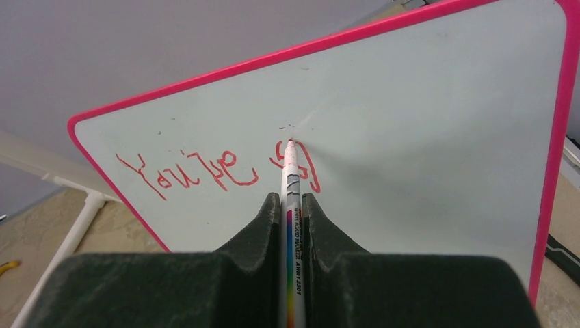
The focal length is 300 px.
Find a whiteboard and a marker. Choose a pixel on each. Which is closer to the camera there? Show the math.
Whiteboard: at (416, 102), depth ≈ 16.3 cm
Marker: at (291, 219), depth ≈ 11.5 cm
Comparison: 11.5 < 16.3
Closer: marker
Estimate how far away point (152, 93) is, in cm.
20.9
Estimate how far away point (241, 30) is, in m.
0.55
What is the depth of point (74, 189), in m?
0.68
